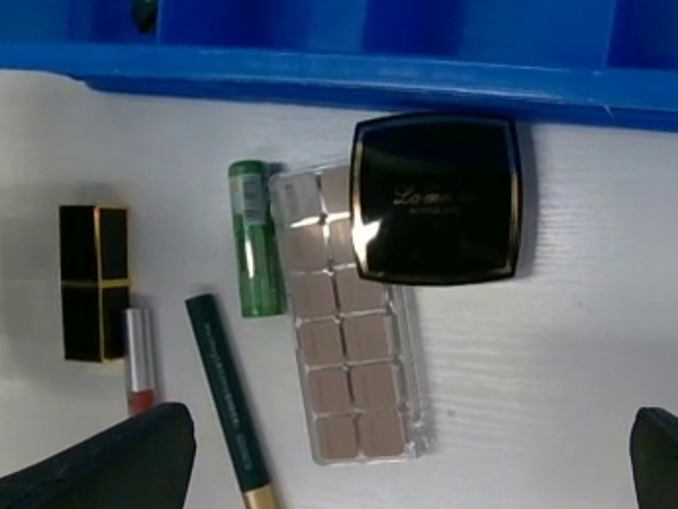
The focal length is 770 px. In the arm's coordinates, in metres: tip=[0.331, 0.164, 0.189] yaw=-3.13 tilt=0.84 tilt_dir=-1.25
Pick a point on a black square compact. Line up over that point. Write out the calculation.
Black square compact: pixel (435, 175)
Spot straight below the gripper: (565, 340)
Error right in the picture ≈ -0.045 m
Error up in the picture ≈ 0.065 m
Picture right, in the arm's axes = (cos(yaw), sin(yaw)) = (cos(-3.13), sin(-3.13)) = (-1.000, -0.012)
Picture up, in the arm's axes = (-sin(yaw), cos(yaw)) = (0.012, -1.000)
Move = error right × picture right + error up × picture up = -0.045 × (-1.000, -0.012) + 0.065 × (0.012, -1.000) = (0.046, -0.064) m
Target = tip + move = (0.331, 0.164) + (0.046, -0.064) = (0.377, 0.100) m
Distance to move = √(0.046² + (-0.064)²) = 0.079 m
Lined up to begin with (within 0.02 m)? 0.079 ≥ 0.02, so no
